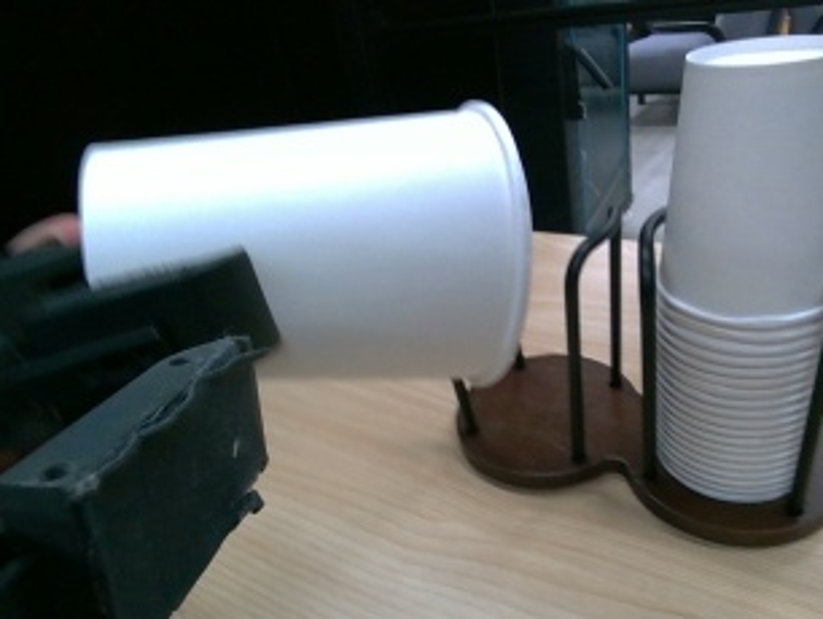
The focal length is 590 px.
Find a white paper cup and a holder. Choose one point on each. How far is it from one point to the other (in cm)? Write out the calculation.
White paper cup: pixel (372, 208), depth ≈ 12.8 cm
Holder: pixel (552, 426), depth ≈ 32.9 cm
Gap in the image plane ≈ 10.1 cm
Depth gap = 32.9 - 12.8 = 20.1 cm
Straight-line distance = √(gap in the image plane² + depth gap²) = √(10.1² + 20.1²) = 22.5 cm
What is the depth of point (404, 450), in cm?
34.7
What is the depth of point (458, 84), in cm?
137.7
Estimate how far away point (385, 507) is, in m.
0.31
